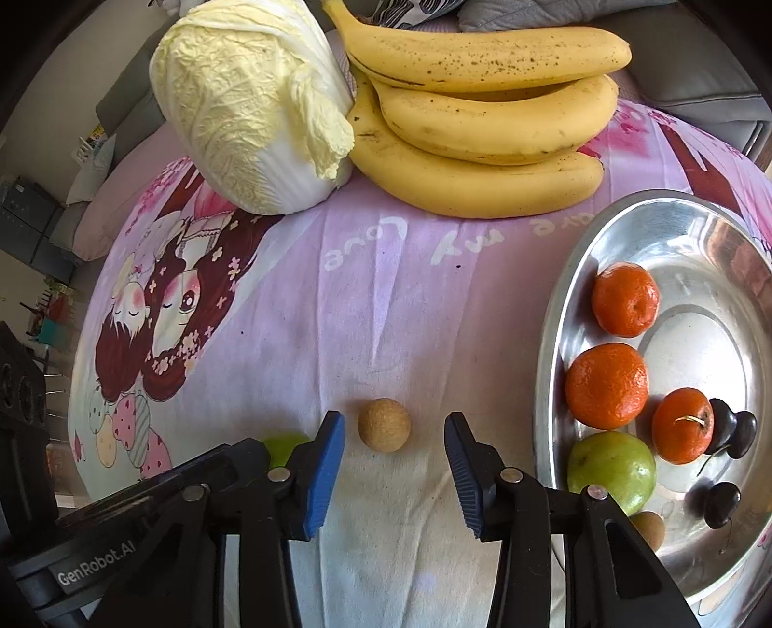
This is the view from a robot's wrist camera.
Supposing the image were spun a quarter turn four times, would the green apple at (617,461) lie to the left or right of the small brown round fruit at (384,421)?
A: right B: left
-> A
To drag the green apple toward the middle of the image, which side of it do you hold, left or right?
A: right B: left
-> B
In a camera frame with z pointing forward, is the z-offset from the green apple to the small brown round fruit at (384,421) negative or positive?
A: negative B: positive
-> B
